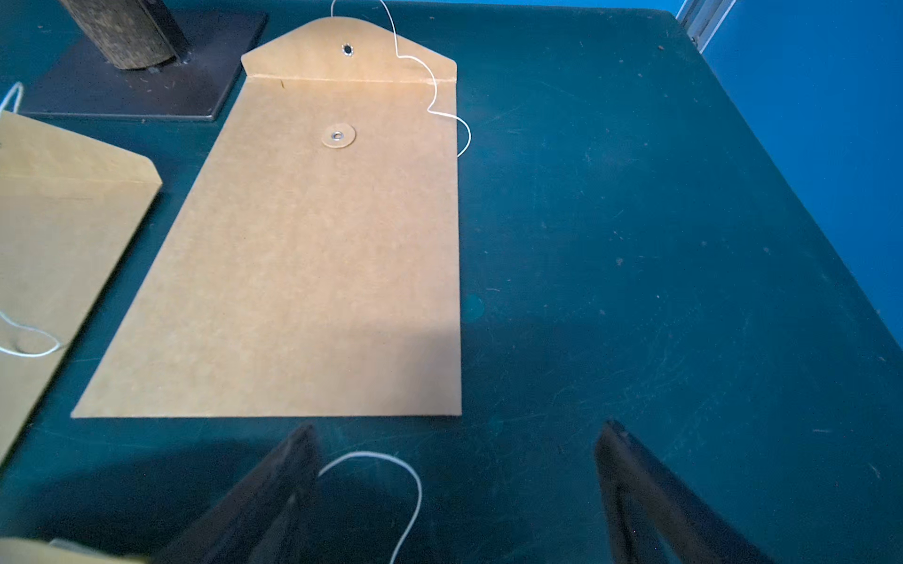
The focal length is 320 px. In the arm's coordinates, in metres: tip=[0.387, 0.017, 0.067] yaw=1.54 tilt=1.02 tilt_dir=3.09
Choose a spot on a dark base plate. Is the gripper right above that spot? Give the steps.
Dark base plate: pixel (137, 82)
Spot straight below the gripper: (448, 454)
Error right in the image ≈ -0.249 m
Error up in the image ≈ 0.232 m
Image right, in the arm's axes = (cos(yaw), sin(yaw)) = (cos(1.54), sin(1.54)) = (0.031, 1.000)
Image up, in the arm's axes = (-sin(yaw), cos(yaw)) = (-1.000, 0.031)
Move = error right × image right + error up × image up = -0.249 × (0.031, 1.000) + 0.232 × (-1.000, 0.031) = (-0.240, -0.242) m
Target = tip + move = (0.387, 0.017) + (-0.240, -0.242) = (0.147, -0.225) m
Length of the move = √((-0.240)² + (-0.242)²) = 0.341 m
Lined up (within 0.02 m)? 0.341 ≥ 0.02, so no
